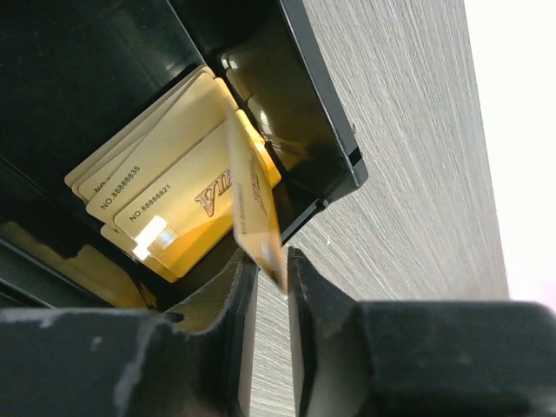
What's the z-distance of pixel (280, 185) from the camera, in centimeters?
Looks like 21.2 cm.
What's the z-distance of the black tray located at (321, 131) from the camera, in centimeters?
Looks like 14.4 cm.
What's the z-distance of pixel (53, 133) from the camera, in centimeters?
Looks like 14.3 cm.
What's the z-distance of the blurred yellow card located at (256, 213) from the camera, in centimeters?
Looks like 13.8 cm.
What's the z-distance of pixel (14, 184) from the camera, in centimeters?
Looks like 14.2 cm.
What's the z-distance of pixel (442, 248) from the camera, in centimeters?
Looks like 43.3 cm.
